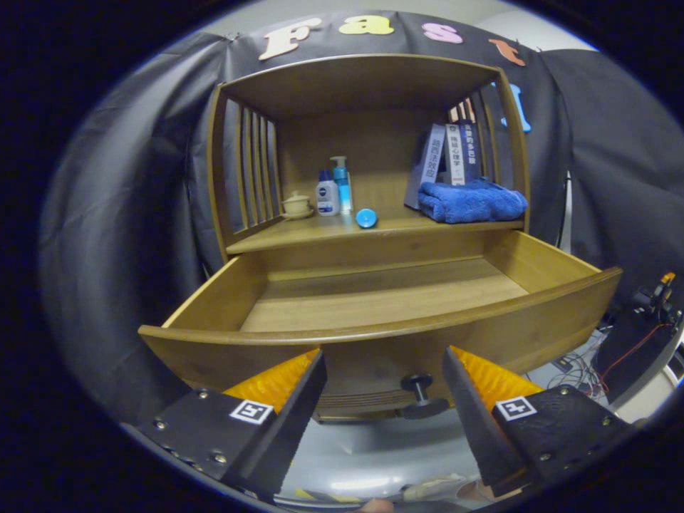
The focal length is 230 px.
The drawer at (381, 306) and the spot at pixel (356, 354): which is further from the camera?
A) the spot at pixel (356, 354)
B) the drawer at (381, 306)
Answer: B
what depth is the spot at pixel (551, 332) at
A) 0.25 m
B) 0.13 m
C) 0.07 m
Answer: B
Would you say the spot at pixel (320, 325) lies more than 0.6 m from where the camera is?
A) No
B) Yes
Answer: A
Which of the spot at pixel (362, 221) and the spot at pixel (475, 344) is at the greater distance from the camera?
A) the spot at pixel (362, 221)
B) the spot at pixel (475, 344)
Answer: A
